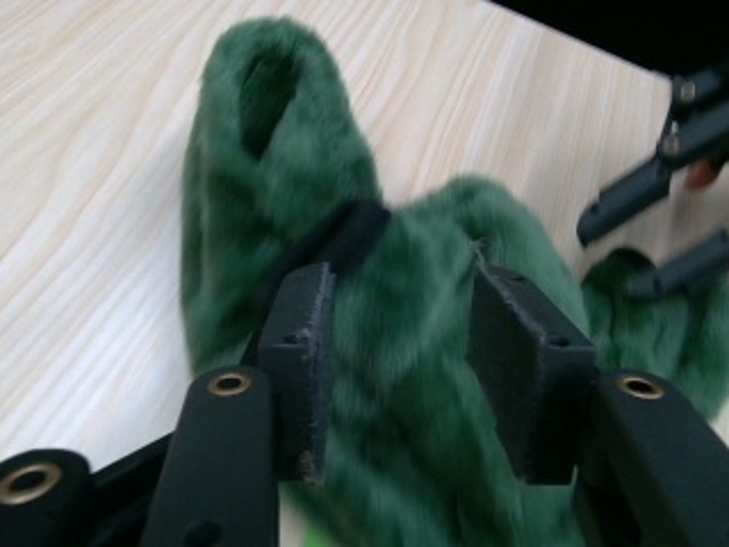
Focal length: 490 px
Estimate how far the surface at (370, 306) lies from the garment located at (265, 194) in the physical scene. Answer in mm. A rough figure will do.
about 51 millimeters
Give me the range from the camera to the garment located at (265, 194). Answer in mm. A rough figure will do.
about 164 millimeters
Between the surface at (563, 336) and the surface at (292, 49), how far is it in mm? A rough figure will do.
about 152 millimeters
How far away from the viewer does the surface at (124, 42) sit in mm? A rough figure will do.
about 250 millimeters
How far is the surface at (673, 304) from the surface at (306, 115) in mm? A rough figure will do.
about 158 millimeters
